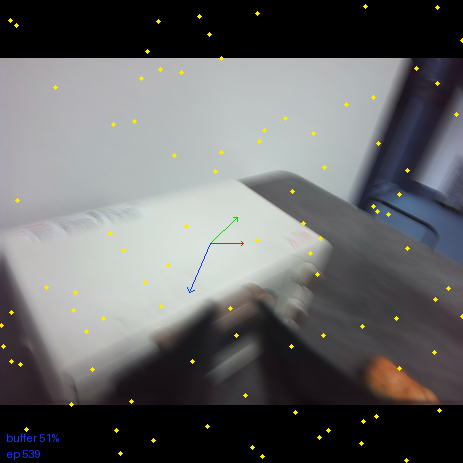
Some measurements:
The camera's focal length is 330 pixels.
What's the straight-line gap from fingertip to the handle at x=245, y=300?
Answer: 24.5 centimeters from the fingertips.
